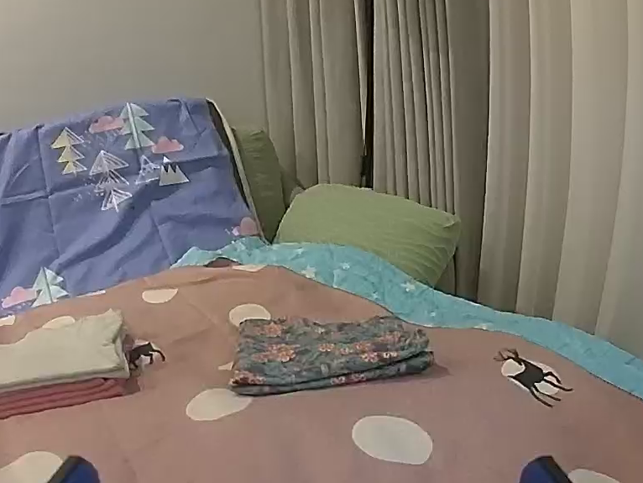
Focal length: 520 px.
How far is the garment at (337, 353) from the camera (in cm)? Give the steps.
Actual span ≈ 21.7 cm
Endpoints: (236, 357), (430, 351)
Apparent span = sqrt((430 - 236)^2 + (357 - 351)^2) = 194 px
Depth = focal length * actual span / apparent span = 520 * 21.7 / 194 = 58.2 cm
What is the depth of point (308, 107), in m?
1.53
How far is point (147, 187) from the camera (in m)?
1.27
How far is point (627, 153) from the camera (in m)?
0.76
